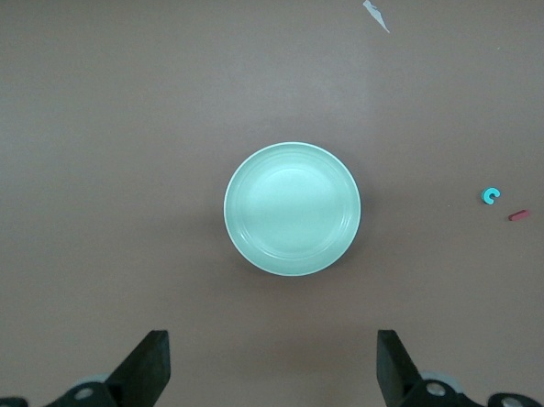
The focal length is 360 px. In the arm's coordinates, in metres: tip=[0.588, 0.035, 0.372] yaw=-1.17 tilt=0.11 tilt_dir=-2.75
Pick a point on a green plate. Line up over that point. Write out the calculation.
Green plate: at (292, 202)
Spot straight below the gripper: (289, 196)
Error right in the image ≈ 0.004 m
Error up in the image ≈ -0.009 m
Image right, in the arm's axes = (cos(yaw), sin(yaw)) = (cos(-1.17), sin(-1.17)) = (0.390, -0.921)
Image up, in the arm's axes = (-sin(yaw), cos(yaw)) = (0.921, 0.390)
Move = error right × image right + error up × image up = 0.004 × (0.390, -0.921) + (-0.009) × (0.921, 0.390) = (-0.007, -0.007) m
Target = tip + move = (0.588, 0.035) + (-0.007, -0.007) = (0.581, 0.028) m
Distance to move = √((-0.007)² + (-0.007)²) = 0.010 m
Lined up already (within 0.02 m)? 0.010 < 0.02, so yes
